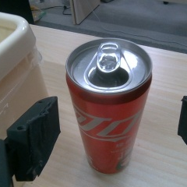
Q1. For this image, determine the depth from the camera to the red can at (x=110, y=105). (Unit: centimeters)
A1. 9.8

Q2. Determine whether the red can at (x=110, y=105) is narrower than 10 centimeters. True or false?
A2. true

